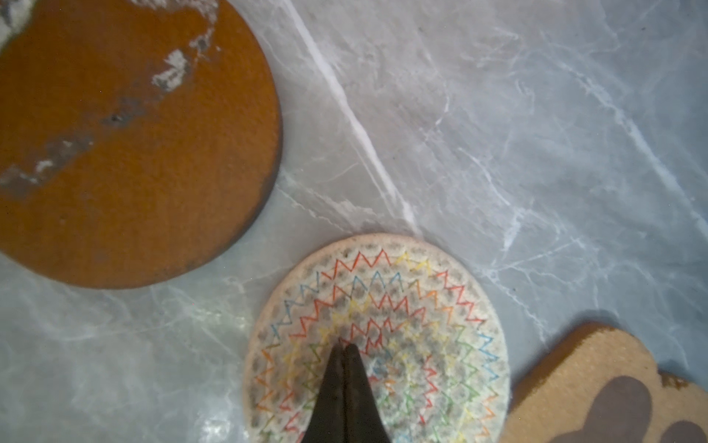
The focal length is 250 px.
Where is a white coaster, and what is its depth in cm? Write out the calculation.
Location: (379, 291)
Endpoints: (250, 338), (503, 338)
Size in the image = 503 - 250 = 253 px
Physical size ~ 10.2 cm
Depth = focal length * physical size / size in the image = 250 * 10.2 / 253 = 10.1 cm
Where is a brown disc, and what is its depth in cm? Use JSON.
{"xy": [141, 114], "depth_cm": 8.9}
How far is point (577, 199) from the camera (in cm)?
11.6
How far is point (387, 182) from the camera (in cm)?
10.7
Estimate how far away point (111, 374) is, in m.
0.093
